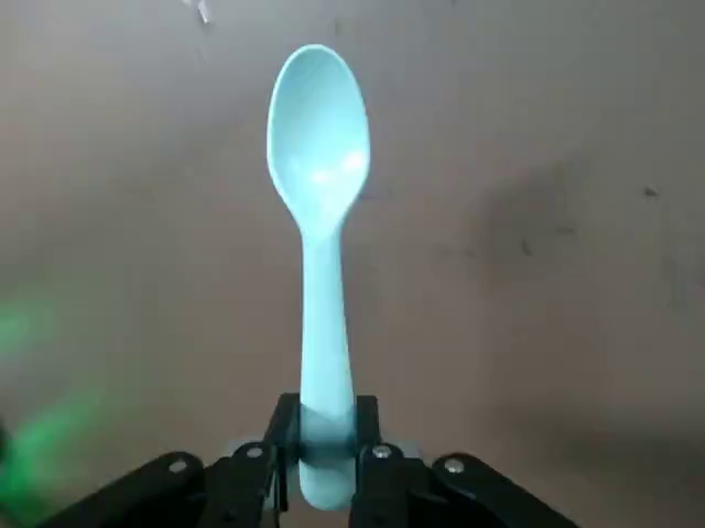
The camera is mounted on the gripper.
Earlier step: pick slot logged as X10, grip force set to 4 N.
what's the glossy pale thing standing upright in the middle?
It's a spoon.
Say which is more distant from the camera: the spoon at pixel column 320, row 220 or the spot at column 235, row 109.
That's the spot at column 235, row 109.
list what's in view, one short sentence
A pale mint spoon, black gripper jaws with screws, and a brownish marked surface with a green glow at the left.
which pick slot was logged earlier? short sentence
The pick slot was logged as X10.
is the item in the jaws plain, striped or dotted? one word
Plain
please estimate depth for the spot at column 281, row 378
Its depth is about 297 mm.
